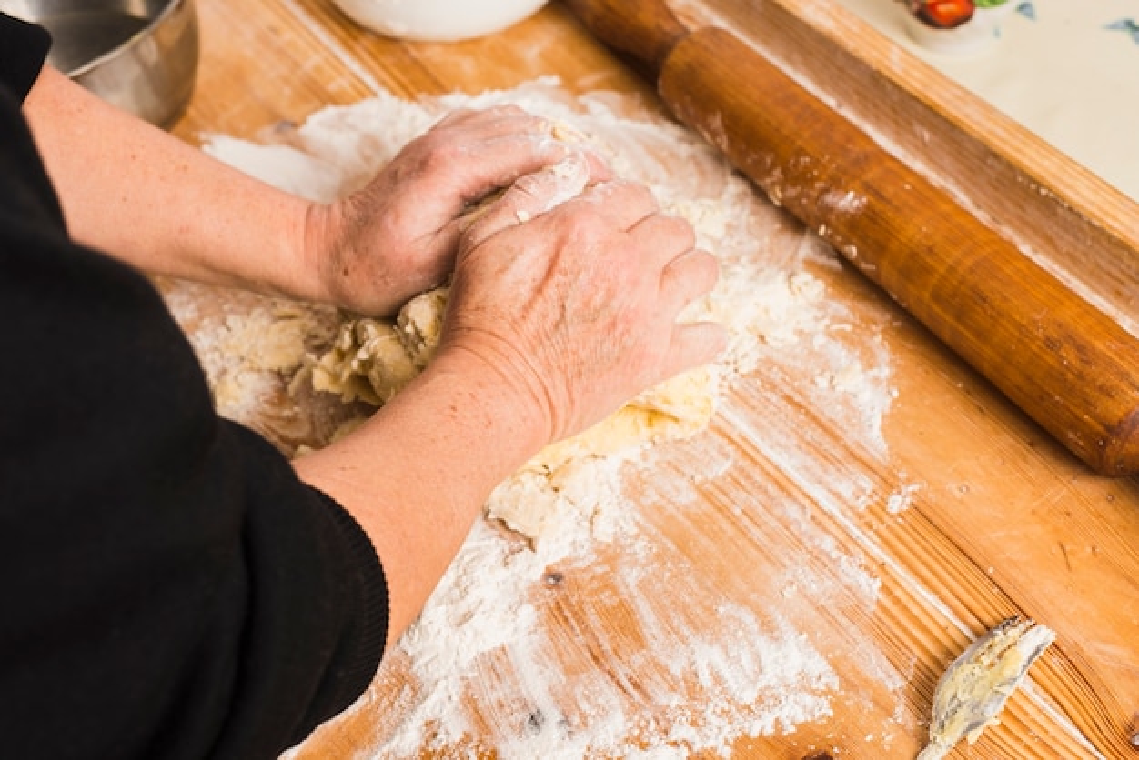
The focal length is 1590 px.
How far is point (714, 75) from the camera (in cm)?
102.1
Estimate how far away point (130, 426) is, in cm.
60.1
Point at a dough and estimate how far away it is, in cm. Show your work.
Location: (412, 350)
Edges: (321, 357), (699, 430)
Apparent size = √((699 - 321)² + (430 - 357)²) = 385 px
True size ≈ 22.0 cm
Distance from the camera = focal length · true size / apparent size = 1590 · 22.0 / 385 = 90.9 cm
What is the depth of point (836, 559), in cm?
86.7
